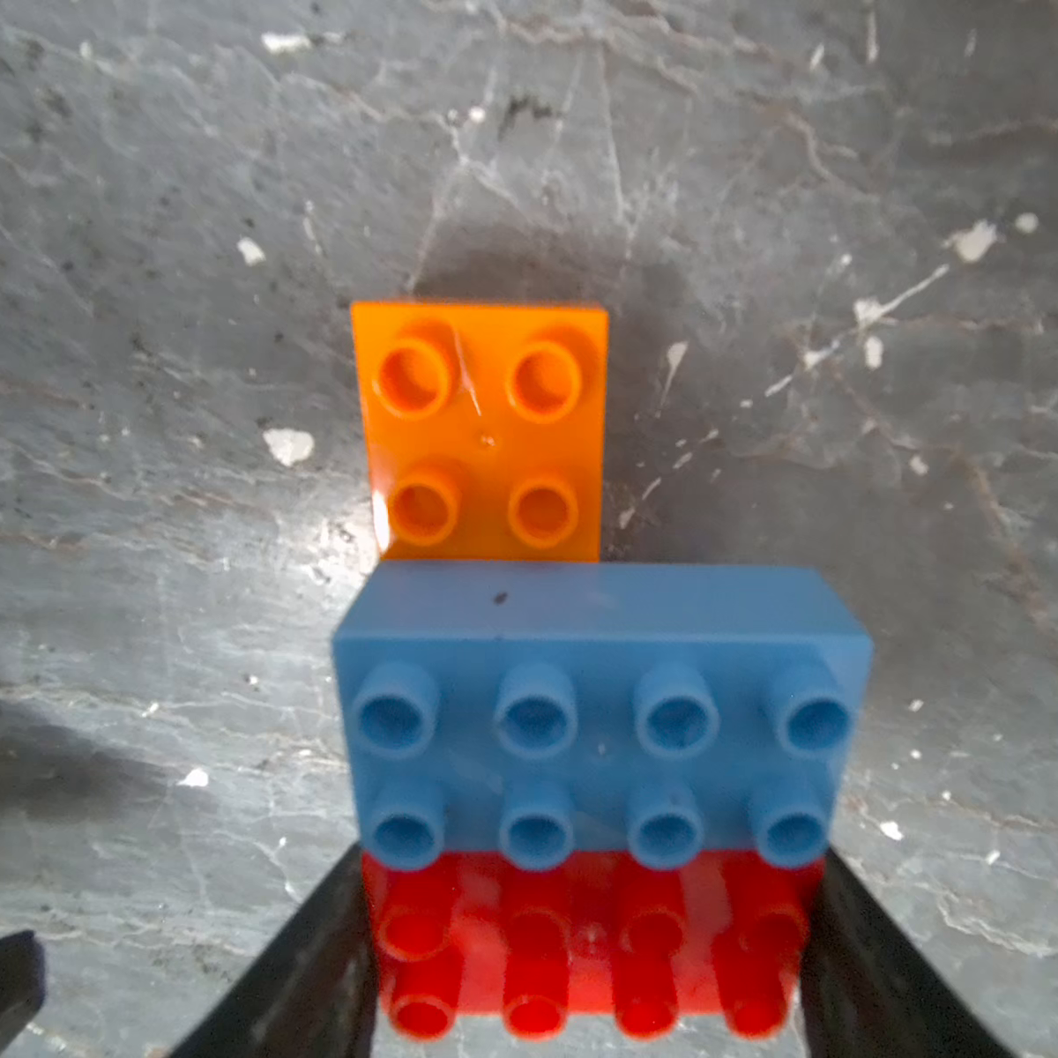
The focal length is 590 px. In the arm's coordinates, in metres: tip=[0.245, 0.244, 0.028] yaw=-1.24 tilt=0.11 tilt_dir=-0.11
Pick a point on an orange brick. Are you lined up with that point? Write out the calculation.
Orange brick: pixel (481, 380)
Going straight down, the gripper lands at: (601, 869)
Offset right in the image ≈ -0.015 m
Offset up in the image ≈ 0.072 m
Image right, in the arm's axes = (cos(yaw), sin(yaw)) = (cos(-1.24), sin(-1.24)) = (0.325, -0.946)
Image up, in the arm's axes = (-sin(yaw), cos(yaw)) = (0.946, 0.325)
Move = offset right × image right + offset up × image up = -0.015 × (0.325, -0.946) + 0.072 × (0.946, 0.325) = (0.063, 0.038) m
Target = tip + move = (0.245, 0.244) + (0.063, 0.038) = (0.308, 0.282) m
Distance to move = √(0.063² + 0.038²) = 0.074 m
Lined up (within 0.02 m)? 0.074 ≥ 0.02, so no
